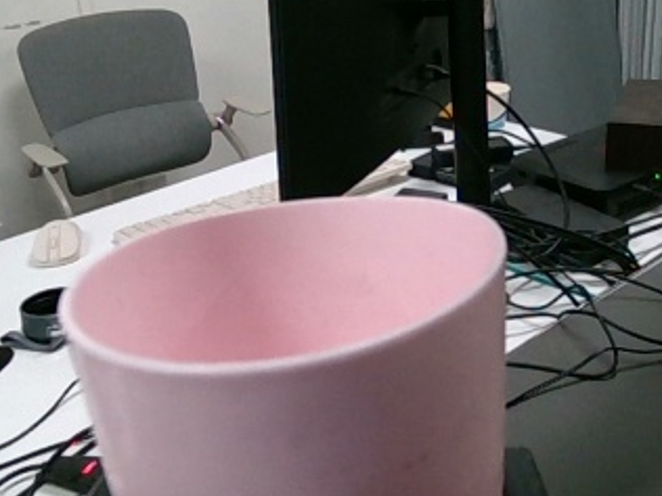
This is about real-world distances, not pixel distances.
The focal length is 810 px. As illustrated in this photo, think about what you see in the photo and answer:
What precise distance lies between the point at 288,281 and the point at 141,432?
0.059 m

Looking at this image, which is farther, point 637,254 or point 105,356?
point 637,254

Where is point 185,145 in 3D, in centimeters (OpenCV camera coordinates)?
(-38.8, -27.8, 220.1)

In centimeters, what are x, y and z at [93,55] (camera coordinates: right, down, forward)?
(-60.7, -49.6, 209.8)

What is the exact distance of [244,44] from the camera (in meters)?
2.559

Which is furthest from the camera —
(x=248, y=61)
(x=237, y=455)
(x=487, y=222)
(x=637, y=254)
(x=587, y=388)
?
(x=248, y=61)

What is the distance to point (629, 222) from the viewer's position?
1027 millimetres

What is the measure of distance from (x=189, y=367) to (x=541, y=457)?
61.5cm

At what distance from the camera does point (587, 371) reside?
2.486 feet

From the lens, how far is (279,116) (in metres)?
0.730

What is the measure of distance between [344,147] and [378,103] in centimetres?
7.9

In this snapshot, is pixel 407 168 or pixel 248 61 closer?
pixel 407 168

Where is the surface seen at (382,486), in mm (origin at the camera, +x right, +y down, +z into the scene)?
(7, 30, 102)

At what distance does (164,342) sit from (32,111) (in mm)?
2247

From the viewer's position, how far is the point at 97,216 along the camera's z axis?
1222 millimetres

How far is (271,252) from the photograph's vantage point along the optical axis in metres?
0.157

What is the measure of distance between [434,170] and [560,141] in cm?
20.9

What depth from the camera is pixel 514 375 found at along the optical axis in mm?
762

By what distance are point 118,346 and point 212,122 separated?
2.177m

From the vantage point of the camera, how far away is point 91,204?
2.186 metres

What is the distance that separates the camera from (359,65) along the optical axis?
32.22 inches

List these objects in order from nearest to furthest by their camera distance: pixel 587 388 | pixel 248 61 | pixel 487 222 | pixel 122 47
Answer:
1. pixel 487 222
2. pixel 587 388
3. pixel 122 47
4. pixel 248 61

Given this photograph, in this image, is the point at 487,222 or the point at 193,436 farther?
the point at 487,222
